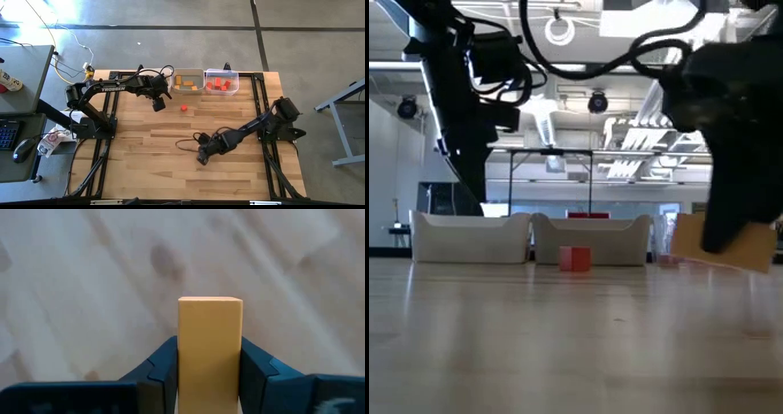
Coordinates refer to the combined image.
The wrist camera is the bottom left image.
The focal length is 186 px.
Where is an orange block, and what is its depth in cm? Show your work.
Position in the image: (210, 350)
Edge pixels: (178, 355), (239, 355)
Size in the image = 239 - 178 = 61 px
Physical size: about 2.8 cm
Distance = focal length * physical size / size in the image = 186 * 2.8 / 61 = 8.5 cm
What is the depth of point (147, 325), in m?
0.14
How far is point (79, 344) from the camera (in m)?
0.15
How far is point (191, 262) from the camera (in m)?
0.14
